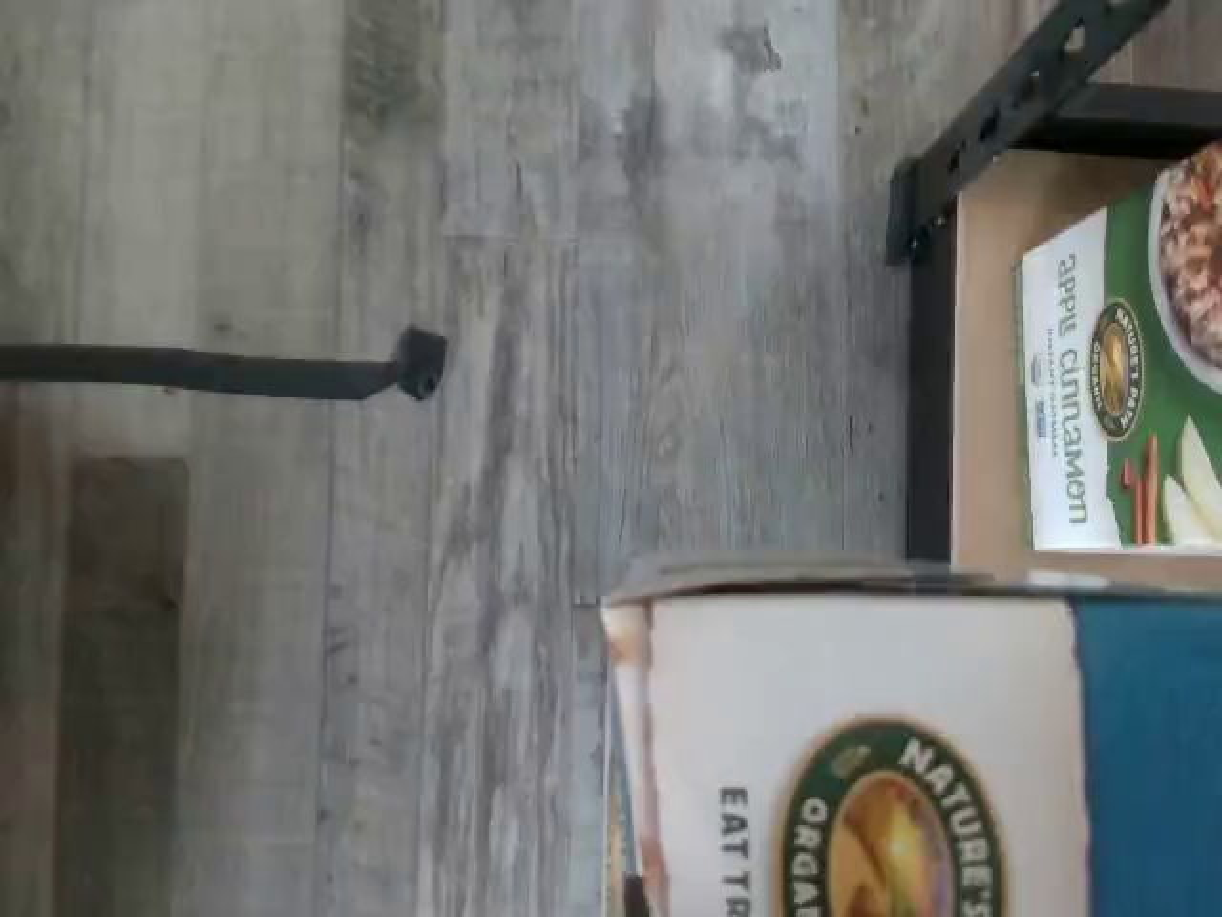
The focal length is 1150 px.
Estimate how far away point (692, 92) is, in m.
0.582
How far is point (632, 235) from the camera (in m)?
0.574
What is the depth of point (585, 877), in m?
0.545
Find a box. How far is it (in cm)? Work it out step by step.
Pixel: (1121, 291)
Opposite edges: (1119, 201), (1119, 549)
Apparent size = 549 - 201 = 348 px
Physical size ≈ 12.2 cm
Depth = focal length × physical size / apparent size = 1150 × 12.2 / 348 = 40.3 cm
